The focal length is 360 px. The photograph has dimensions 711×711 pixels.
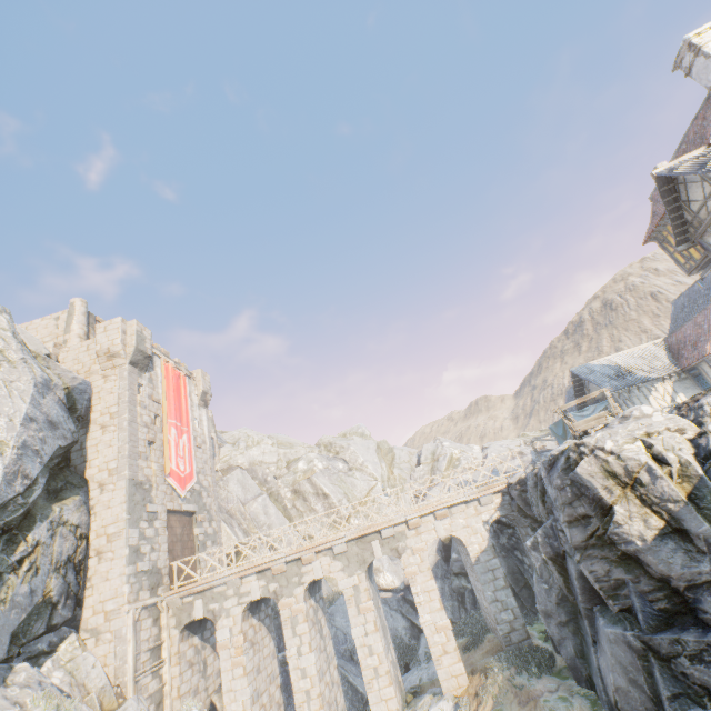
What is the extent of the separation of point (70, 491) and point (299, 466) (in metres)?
22.1

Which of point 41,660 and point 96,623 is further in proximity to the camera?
point 96,623

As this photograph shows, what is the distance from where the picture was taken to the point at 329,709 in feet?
49.8

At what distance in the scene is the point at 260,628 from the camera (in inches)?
703

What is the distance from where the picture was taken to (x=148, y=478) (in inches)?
737

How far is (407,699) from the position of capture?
16531 mm

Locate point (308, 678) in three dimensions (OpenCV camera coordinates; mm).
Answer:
(-1998, 13660, 15047)

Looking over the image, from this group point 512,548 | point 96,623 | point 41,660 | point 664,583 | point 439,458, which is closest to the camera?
point 664,583

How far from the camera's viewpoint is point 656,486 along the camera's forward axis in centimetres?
848

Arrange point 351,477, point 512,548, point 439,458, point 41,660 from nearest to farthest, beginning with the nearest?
point 41,660 < point 512,548 < point 351,477 < point 439,458

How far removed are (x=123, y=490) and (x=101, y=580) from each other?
144 inches

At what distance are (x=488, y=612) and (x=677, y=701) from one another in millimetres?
9338

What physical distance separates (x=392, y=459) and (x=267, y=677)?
2680cm

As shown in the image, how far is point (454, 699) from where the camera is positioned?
1399cm

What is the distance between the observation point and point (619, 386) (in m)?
24.7

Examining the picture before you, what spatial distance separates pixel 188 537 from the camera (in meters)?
20.8

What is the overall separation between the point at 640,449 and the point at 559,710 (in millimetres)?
8709

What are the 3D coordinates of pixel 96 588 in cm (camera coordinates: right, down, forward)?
(-1117, 1002, 1531)

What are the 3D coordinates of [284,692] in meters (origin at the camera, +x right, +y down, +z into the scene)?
(-3.65, 17.44, 18.39)

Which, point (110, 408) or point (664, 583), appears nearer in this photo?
point (664, 583)

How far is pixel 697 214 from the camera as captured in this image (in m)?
15.6

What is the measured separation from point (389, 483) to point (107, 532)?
26.5m

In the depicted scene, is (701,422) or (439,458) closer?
(701,422)
